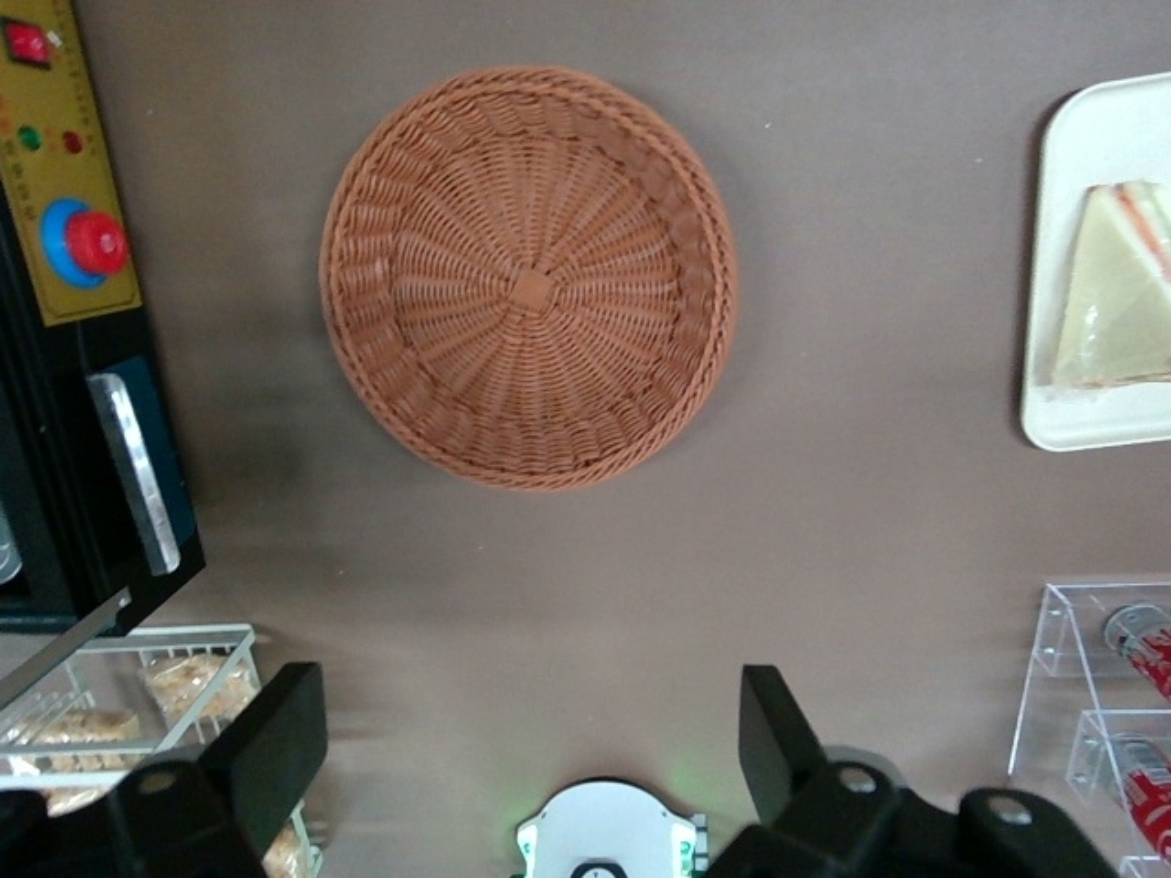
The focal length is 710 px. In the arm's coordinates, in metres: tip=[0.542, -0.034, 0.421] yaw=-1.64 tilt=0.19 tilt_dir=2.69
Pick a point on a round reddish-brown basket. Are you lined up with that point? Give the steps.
Round reddish-brown basket: pixel (531, 260)
Spot straight below the gripper: (609, 338)
Gap right in the picture ≈ -0.057 m
Gap up in the picture ≈ 0.058 m
Picture right, in the arm's axes = (cos(yaw), sin(yaw)) = (cos(-1.64), sin(-1.64)) = (-0.069, -0.998)
Picture up, in the arm's axes = (-sin(yaw), cos(yaw)) = (0.998, -0.069)
Move = gap right × picture right + gap up × picture up = -0.057 × (-0.069, -0.998) + 0.058 × (0.998, -0.069) = (0.062, 0.053) m
New position = tip + move = (0.542, -0.034) + (0.062, 0.053) = (0.604, 0.019) m
Distance to move = √(0.062² + 0.053²) = 0.082 m
Lined up (within 0.02 m)? 0.082 ≥ 0.02, so no
